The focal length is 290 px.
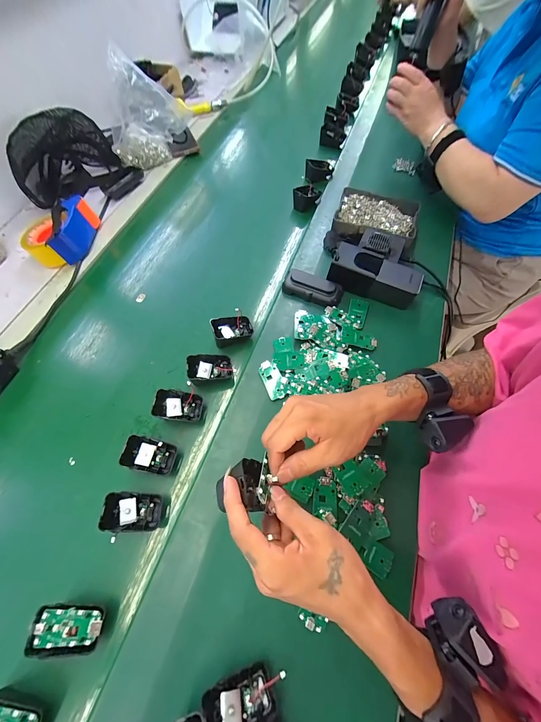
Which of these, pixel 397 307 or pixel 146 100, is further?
pixel 146 100

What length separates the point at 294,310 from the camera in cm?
52.5

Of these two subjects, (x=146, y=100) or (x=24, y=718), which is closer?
(x=24, y=718)

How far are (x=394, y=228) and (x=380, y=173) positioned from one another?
27.9 cm

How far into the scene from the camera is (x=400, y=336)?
0.553 metres

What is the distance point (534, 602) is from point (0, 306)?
841mm

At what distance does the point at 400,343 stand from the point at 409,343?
0.017 m

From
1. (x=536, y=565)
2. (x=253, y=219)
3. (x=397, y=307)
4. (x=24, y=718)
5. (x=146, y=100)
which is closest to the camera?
(x=536, y=565)

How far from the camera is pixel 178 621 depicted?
31.9 cm

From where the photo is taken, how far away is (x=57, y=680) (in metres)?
0.322

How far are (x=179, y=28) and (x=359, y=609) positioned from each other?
5.361 ft

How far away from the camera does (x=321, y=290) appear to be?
1.689 ft

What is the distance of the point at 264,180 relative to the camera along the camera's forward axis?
93.2 centimetres

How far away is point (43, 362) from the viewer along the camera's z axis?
1.689 ft

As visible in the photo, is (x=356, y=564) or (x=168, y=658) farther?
(x=168, y=658)

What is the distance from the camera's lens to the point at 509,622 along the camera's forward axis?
21.0 cm

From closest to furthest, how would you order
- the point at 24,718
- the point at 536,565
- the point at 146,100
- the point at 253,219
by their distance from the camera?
the point at 536,565
the point at 24,718
the point at 146,100
the point at 253,219

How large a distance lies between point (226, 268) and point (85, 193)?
1.413 feet

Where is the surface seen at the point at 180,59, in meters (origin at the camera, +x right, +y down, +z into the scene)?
(-0.340, -1.140, 1.096)

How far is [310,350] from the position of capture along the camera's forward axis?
470mm

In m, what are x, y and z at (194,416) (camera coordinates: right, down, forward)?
(-0.114, 0.084, 0.437)

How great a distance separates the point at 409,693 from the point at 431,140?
803mm

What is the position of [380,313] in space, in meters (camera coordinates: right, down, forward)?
(0.204, -0.089, 0.537)
